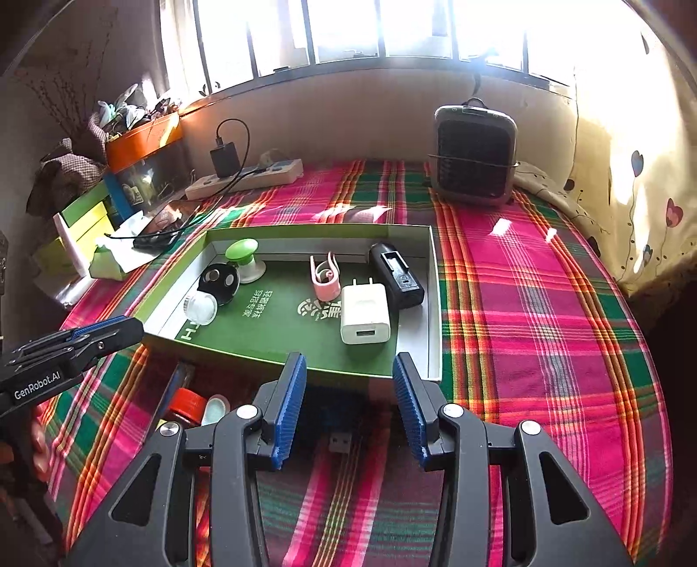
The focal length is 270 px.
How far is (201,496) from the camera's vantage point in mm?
111

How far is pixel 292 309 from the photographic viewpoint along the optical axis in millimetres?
218

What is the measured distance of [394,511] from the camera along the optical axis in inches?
4.15

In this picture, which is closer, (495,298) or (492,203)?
(495,298)

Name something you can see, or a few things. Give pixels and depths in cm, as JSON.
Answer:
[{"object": "small USB plug", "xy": [340, 442], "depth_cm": 13.2}, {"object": "shallow green cardboard tray", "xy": [323, 229], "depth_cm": 24.8}]

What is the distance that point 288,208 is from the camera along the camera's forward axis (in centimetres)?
35.9

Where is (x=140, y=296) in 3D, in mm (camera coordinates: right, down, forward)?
(-260, 5, 263)

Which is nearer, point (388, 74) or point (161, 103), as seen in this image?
point (388, 74)

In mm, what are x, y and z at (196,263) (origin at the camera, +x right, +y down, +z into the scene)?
(-166, -32, 262)

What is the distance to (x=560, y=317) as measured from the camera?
17.8 centimetres

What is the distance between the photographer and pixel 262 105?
464mm

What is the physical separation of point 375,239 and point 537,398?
0.19 meters

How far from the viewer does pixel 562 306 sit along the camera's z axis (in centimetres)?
18.6

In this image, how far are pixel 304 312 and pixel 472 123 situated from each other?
297mm

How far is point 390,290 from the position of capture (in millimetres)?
200

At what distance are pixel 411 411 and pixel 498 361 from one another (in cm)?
11.5

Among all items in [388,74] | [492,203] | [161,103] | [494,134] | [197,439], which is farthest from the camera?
[161,103]

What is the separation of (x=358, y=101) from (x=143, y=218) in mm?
459
